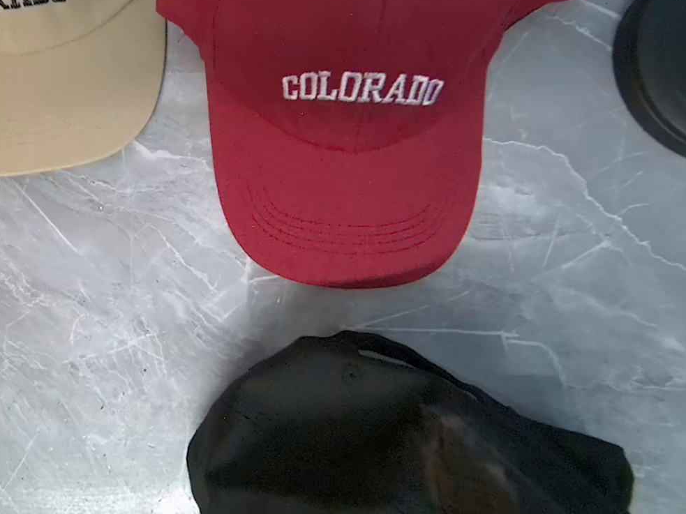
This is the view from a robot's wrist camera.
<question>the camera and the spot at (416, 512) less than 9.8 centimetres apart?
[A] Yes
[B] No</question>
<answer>[B]</answer>
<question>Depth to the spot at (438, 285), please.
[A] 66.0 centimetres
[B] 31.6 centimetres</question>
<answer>[B]</answer>
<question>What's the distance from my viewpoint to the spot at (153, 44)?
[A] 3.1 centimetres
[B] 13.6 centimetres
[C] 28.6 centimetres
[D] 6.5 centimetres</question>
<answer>[C]</answer>
